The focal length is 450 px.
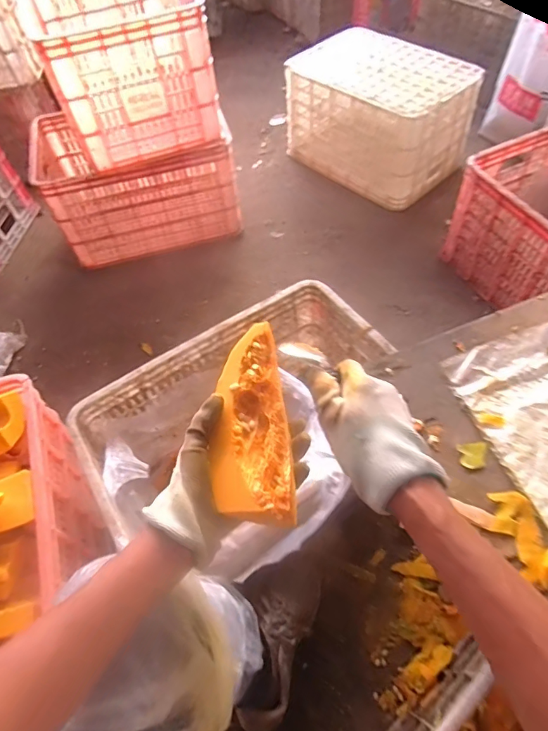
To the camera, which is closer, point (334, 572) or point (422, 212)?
point (334, 572)

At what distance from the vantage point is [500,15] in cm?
149.3

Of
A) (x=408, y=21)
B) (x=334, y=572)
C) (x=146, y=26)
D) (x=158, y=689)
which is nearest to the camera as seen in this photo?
(x=158, y=689)

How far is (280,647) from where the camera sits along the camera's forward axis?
27.47 inches

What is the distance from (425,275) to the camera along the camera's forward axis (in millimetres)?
1338

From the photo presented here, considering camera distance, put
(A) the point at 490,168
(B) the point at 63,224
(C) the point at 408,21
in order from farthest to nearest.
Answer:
(C) the point at 408,21, (B) the point at 63,224, (A) the point at 490,168

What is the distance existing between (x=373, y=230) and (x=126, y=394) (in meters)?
1.028

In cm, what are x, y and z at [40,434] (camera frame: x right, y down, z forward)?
(-38.9, 11.6, 76.1)

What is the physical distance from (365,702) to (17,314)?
1.288 meters

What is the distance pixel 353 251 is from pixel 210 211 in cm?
45.6

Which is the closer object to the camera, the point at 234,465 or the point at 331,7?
the point at 234,465

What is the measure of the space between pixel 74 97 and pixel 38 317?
0.575 meters

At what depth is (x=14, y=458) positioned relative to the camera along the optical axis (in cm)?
74.9

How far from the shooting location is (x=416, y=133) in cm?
123.0

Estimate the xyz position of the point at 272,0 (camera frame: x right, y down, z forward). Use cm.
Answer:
(-0.5, -173.2, 221.4)

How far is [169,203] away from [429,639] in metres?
1.185

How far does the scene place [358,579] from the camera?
0.830 meters

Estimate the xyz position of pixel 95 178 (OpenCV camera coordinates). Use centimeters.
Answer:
(-44.4, -46.6, 115.6)

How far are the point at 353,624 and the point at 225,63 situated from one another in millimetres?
2682

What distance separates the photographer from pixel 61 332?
1.223 meters

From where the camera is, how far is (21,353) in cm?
118.5

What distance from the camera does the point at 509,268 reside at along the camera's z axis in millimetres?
1064

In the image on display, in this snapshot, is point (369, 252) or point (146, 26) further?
point (369, 252)
